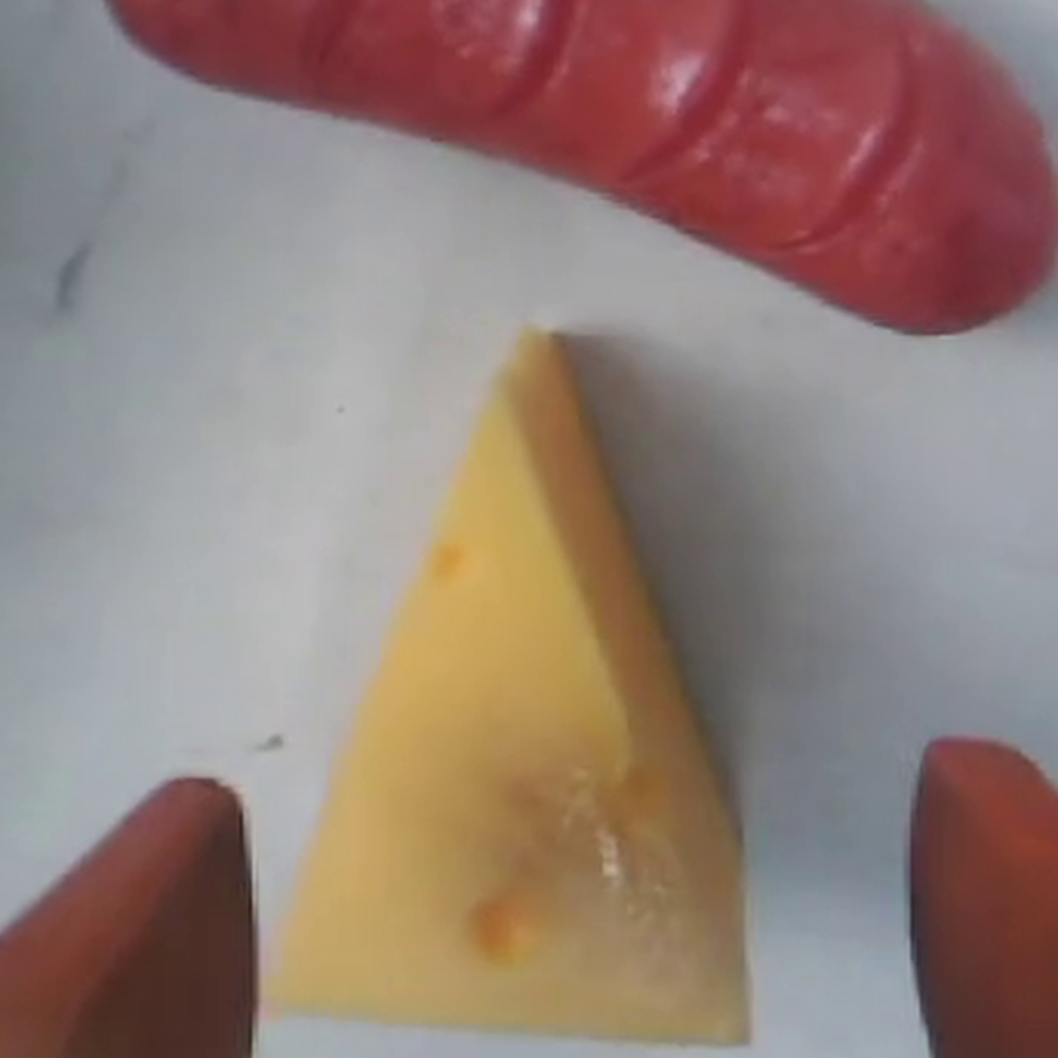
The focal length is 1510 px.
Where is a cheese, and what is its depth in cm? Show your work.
Pixel: (527, 853)
Edges: (507, 1028), (554, 341)
Apparent size = sqrt((554 - 507)^2 + (1028 - 341)^2) = 689 px
Actual size ≈ 7.3 cm
Depth = focal length * actual size / apparent size = 1510 * 7.3 / 689 = 16.0 cm
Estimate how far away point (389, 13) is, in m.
0.135
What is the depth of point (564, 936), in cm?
15.7
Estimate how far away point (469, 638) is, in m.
0.149
